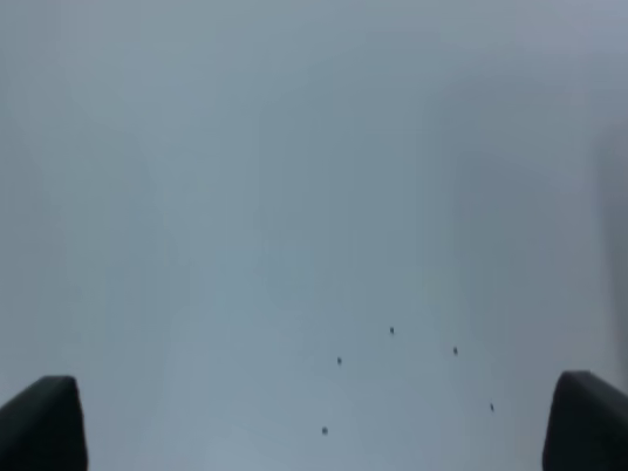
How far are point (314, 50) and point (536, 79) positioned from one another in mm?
113

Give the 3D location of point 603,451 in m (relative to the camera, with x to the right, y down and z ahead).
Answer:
(0.039, 0.029, 0.096)

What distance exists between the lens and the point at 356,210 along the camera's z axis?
364 mm

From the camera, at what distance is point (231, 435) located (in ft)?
1.171

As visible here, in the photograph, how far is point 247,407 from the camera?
0.358 m

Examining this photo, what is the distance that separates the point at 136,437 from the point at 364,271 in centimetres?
14.3

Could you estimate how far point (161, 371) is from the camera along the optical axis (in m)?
0.360

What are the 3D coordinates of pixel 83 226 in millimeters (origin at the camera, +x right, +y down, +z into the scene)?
(-119, -5, 365)

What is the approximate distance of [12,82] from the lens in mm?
371

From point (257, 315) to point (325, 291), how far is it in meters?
0.037

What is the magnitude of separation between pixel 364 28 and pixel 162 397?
21.5 cm

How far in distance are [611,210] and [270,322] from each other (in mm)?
179

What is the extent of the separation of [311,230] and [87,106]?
13.3 cm

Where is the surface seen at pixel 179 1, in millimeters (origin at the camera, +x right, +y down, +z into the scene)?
(-70, -121, 373)

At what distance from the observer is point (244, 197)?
365mm

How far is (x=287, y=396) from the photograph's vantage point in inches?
14.09

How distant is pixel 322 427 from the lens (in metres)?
0.357

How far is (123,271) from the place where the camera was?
1.193ft
